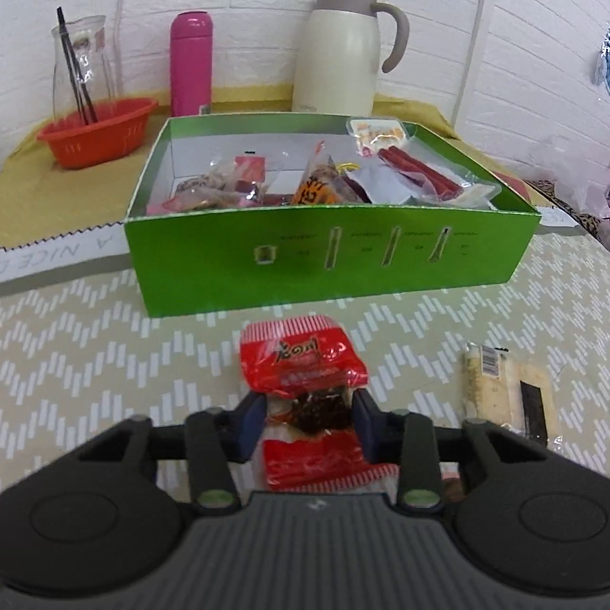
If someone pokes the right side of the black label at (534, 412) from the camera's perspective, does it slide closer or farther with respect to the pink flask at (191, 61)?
closer
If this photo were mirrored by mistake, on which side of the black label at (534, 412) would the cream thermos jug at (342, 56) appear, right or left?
right
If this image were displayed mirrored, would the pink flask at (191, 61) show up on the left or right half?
right
